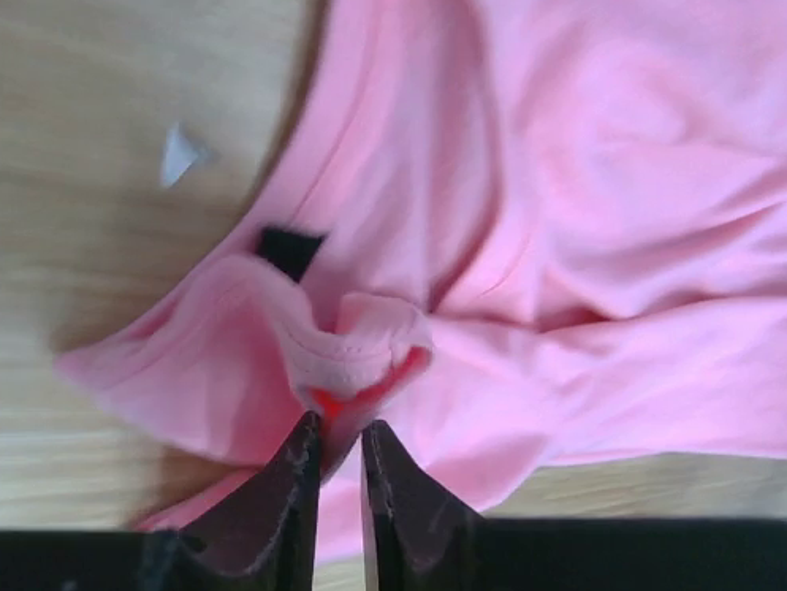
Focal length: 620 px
Is the pink tee on the left or right of the gripper as seen in the photo? right
How far must the end effector move forward until its tips are level with the pink tee? (Unit: centimeters) Leave out the unit. 9.6
